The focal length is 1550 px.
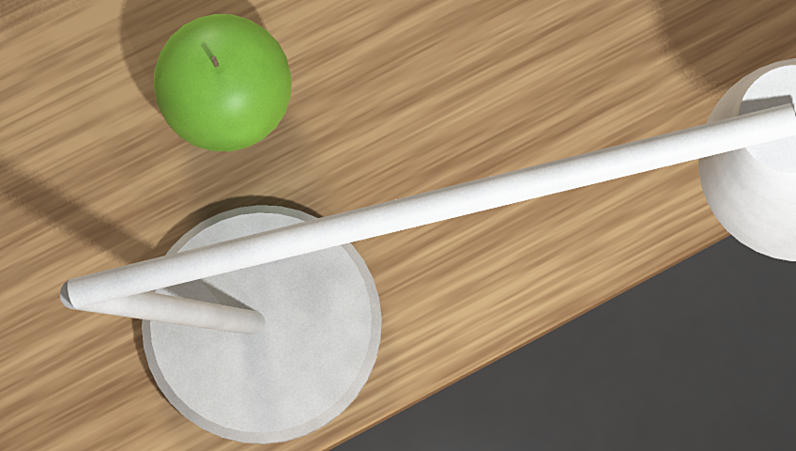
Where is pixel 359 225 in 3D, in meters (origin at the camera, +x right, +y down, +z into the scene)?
(-0.015, 0.000, 0.582)

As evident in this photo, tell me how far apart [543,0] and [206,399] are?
27.5 cm

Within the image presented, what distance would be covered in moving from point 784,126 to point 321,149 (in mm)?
308

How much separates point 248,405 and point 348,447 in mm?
909

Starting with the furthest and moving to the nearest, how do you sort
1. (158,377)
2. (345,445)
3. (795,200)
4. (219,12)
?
(345,445) → (219,12) → (158,377) → (795,200)

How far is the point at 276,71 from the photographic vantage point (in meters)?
0.767

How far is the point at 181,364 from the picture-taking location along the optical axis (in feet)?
2.535

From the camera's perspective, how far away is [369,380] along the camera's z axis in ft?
2.592

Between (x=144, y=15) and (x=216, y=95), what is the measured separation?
0.099 meters

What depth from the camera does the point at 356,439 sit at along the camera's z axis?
65.63 inches

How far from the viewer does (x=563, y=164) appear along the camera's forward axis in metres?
0.574

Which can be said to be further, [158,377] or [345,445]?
[345,445]

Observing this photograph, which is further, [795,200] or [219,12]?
[219,12]

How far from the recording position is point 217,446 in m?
0.783

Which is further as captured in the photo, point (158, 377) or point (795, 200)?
point (158, 377)

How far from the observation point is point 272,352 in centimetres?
77.4

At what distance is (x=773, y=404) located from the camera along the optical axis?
5.506ft

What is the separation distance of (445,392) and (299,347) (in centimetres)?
91.6

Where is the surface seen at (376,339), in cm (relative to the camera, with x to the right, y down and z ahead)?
(-1.1, 5.7, 77.9)

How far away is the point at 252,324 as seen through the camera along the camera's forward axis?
76.2 centimetres

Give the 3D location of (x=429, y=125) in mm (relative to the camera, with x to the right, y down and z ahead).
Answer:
(16, -52, 816)

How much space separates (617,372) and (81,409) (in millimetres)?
984

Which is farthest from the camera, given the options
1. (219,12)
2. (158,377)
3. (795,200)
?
(219,12)
